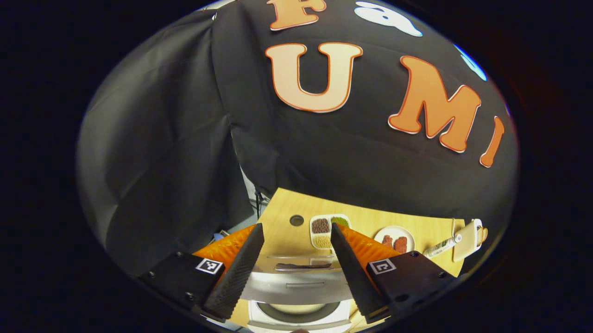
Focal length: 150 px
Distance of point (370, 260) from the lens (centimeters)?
The range from the camera to point (370, 260) is 7.4 cm.

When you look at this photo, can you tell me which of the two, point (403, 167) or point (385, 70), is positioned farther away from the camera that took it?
In this photo, of point (403, 167) and point (385, 70), the more distant one is point (403, 167).

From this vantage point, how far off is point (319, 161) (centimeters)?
The depth of point (319, 161) is 62.0 cm.

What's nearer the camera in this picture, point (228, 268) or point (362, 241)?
Comparing how far point (228, 268) and point (362, 241) are from the camera, the nearer is point (228, 268).

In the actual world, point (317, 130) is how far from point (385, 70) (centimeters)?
The estimated distance from point (385, 70) to point (317, 130) is 35.5 cm.

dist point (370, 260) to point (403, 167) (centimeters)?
Point (403, 167) lies at a distance from point (370, 260) of about 48.8 cm.

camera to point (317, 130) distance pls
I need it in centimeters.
The z-distance from the camera to point (317, 130) is 53.7 cm.

